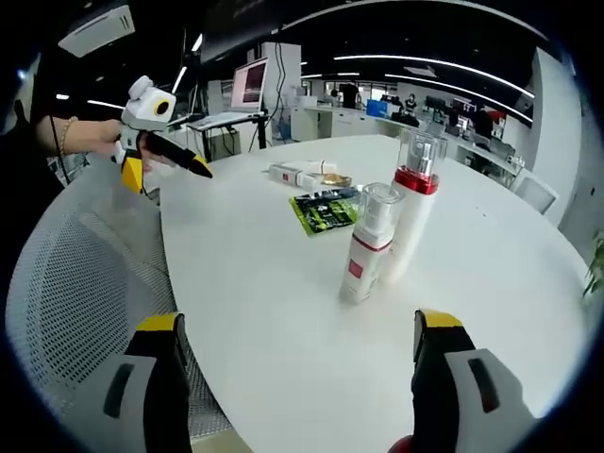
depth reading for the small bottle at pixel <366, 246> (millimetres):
147
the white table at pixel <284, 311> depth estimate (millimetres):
189
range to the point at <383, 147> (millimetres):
765
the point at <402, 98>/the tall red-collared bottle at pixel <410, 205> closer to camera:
tall red-collared bottle at pixel <410, 205>
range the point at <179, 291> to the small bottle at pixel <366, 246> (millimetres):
215
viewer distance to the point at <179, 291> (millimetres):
204
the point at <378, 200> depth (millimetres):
129
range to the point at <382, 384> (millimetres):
120
